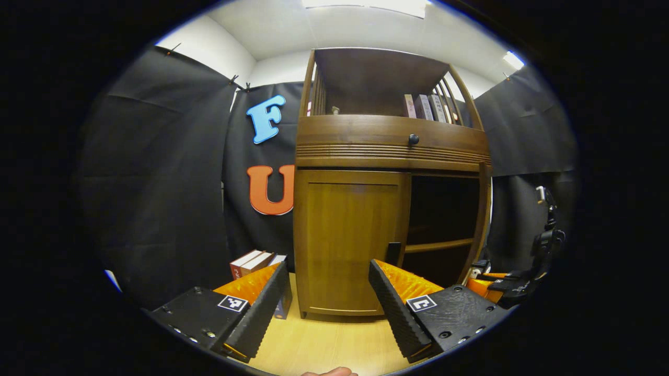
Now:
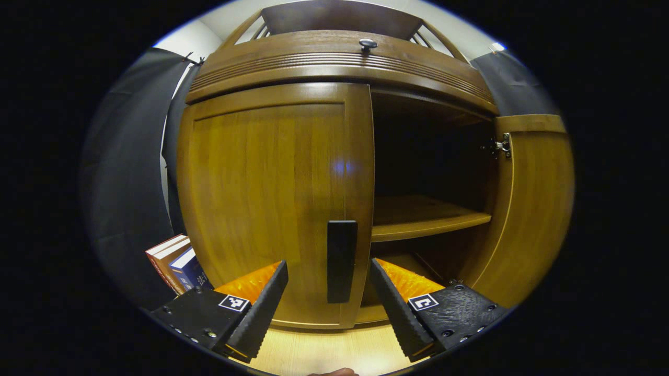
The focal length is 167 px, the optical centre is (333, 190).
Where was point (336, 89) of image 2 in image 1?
[393, 176]
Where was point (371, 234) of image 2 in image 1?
[405, 249]
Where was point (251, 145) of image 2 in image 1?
[350, 205]
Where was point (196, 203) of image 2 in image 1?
[306, 233]
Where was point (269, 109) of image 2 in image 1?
[360, 186]
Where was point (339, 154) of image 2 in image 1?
[393, 211]
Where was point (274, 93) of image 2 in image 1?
[362, 177]
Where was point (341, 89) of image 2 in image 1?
[396, 176]
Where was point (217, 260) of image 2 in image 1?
[310, 266]
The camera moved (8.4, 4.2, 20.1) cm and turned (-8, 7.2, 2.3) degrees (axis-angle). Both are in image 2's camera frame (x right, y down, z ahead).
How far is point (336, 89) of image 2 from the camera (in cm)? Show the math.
Same point in image 1: (393, 176)
Lens distortion: too large to triangulate
Depth by eye ≈ 15.7 cm
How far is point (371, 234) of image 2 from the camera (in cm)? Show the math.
Same point in image 1: (405, 249)
Lens distortion: too large to triangulate
Depth by eye ≈ 19.5 cm
